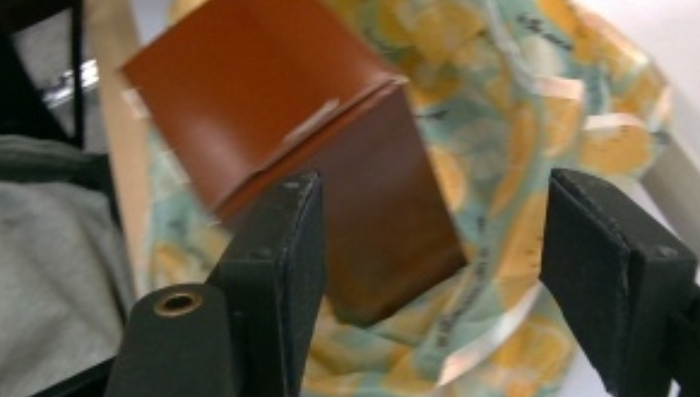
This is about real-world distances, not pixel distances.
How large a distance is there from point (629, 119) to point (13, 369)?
1.024 ft

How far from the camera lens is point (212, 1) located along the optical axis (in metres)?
0.131

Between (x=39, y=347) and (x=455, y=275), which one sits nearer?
(x=455, y=275)

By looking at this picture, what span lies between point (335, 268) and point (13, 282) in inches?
8.89

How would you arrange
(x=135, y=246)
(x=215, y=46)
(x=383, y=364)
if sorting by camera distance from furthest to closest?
1. (x=135, y=246)
2. (x=383, y=364)
3. (x=215, y=46)

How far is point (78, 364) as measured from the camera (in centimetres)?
30.3

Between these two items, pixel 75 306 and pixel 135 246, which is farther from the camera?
pixel 135 246

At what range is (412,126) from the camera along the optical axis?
0.119m

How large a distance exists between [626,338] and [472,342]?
9.9 centimetres

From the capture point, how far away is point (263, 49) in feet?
0.392

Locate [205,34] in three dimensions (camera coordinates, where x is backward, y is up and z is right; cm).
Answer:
(-12.7, 3.8, -3.3)

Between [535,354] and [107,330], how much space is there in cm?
24.3

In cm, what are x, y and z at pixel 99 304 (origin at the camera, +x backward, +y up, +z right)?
(-32.2, -6.2, -14.5)

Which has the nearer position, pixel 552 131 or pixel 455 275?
pixel 552 131

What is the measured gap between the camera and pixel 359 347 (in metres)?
0.198

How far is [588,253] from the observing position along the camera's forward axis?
3.23 inches

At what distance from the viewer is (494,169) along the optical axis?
283 millimetres

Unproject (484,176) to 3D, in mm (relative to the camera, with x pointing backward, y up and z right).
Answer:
(-287, 12, 76)

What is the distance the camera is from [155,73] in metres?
0.126

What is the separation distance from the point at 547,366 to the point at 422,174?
0.415 ft

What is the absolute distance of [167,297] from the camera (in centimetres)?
7.1

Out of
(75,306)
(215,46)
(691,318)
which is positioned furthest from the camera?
(75,306)

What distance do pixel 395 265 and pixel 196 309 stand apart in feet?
0.366
